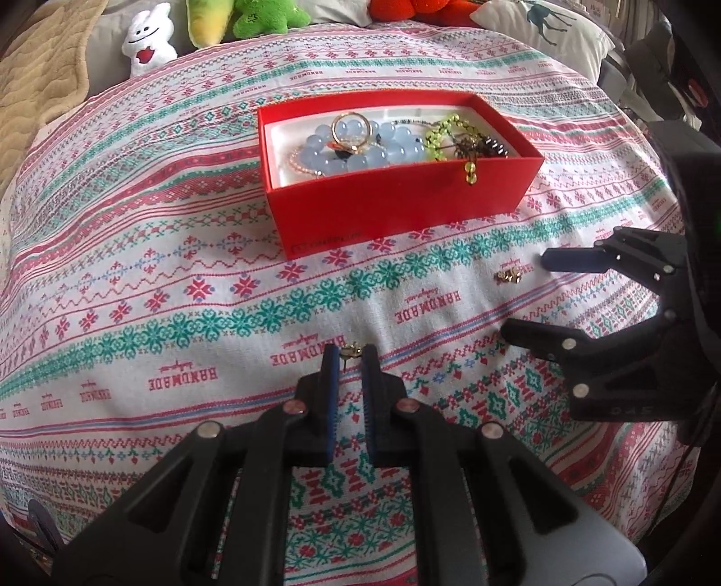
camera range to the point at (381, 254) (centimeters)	16.7
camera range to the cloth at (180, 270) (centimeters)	14.9
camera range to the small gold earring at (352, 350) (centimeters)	14.1
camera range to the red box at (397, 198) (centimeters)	14.6
